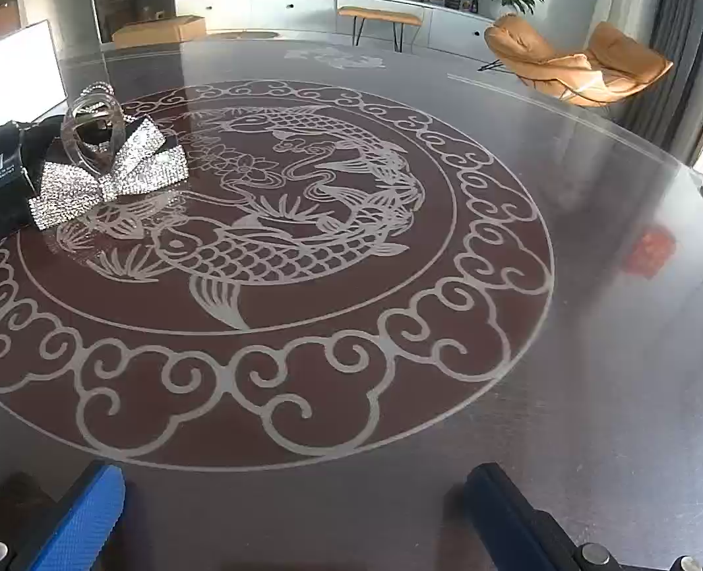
> I'm checking: pixel (x=105, y=165) further than 10 centimetres from the camera?
Yes.
> I'm checking: pixel (x=513, y=285) further than 30 centimetres from the camera?
No.
> I'm checking: pixel (x=570, y=151) further than 10 centimetres from the camera?
Yes.
> I'm checking: pixel (x=382, y=419) further than 7.6 centimetres from the camera?
Yes.
> I'm checking: pixel (x=17, y=230) further than 30 centimetres from the camera?
No.
> I'm checking: pixel (x=545, y=308) further than 30 centimetres from the camera?
No.
> From where this photo was taken, how far away is pixel (x=179, y=491), in centimeters?
9.8 centimetres.
> how far is it pixel (x=17, y=230) to pixel (x=105, y=165)
Answer in centimeters.
6.9 centimetres.
